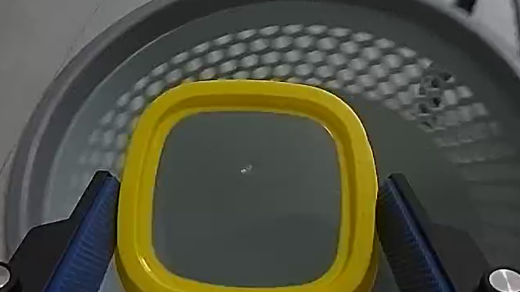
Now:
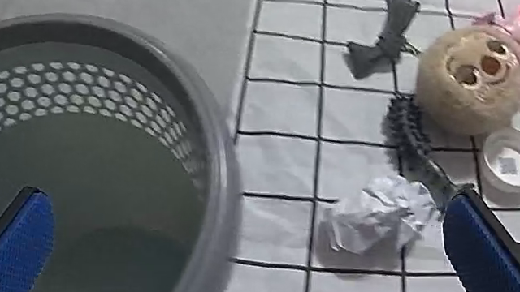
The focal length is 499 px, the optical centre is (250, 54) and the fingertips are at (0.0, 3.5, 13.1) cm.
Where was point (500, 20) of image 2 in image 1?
out of view
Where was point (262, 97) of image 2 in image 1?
out of view
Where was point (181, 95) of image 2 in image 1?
[500, 72]
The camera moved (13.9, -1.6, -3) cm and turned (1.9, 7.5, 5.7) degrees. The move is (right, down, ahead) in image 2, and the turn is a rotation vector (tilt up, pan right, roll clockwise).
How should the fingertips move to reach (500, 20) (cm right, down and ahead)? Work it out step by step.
Same point in image 1: out of view, so can't triangulate
Depth by eye ≈ 31.2 cm
Right of the camera ≈ 17.2 cm
Down from the camera ≈ -2.3 cm
From the fingertips = (right, down, depth) - fingertips = (17.2, -2.3, 31.2) - (0.0, 3.5, 13.1) = (17.2, -5.8, 18.1) cm
Would closing now pinch that exact spot? no
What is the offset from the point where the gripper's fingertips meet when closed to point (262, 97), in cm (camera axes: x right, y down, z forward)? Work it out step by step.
Same point in image 1: out of view, so can't triangulate
Depth by eye ≈ 29.7 cm
Right of the camera = (x - centre x) × depth / focal length = (262 - 250) × 29.7 / 499 = 0.7 cm
Down from the camera = (y - centre y) × depth / focal length = (97 - 54) × 29.7 / 499 = 2.6 cm
From the fingertips = (right, down, depth) - fingertips = (0.7, 2.6, 29.7) - (0.0, 3.5, 13.1) = (0.7, -0.9, 16.6) cm
Would closing now pinch that exact spot? no
